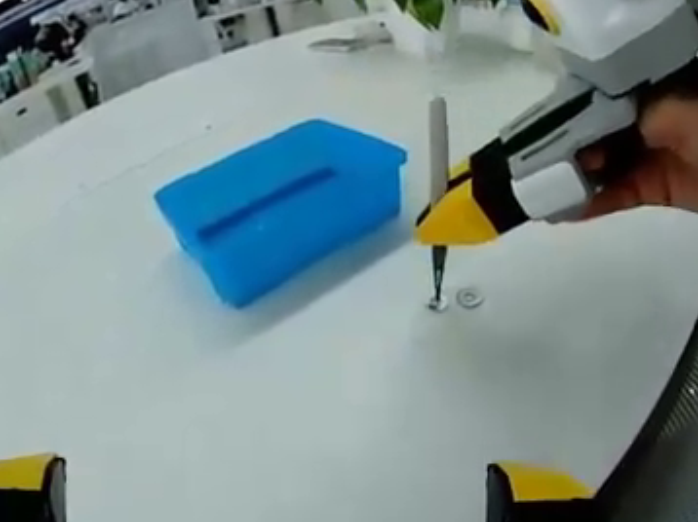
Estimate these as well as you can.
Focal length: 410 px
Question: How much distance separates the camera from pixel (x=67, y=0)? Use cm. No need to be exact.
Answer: 333

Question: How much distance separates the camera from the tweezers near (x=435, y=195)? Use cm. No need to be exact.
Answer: 22

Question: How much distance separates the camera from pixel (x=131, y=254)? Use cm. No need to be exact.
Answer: 34

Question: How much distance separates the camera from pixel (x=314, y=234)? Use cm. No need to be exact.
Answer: 28

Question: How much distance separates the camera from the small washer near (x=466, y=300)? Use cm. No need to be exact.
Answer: 26

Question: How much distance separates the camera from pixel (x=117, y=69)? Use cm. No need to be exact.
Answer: 128

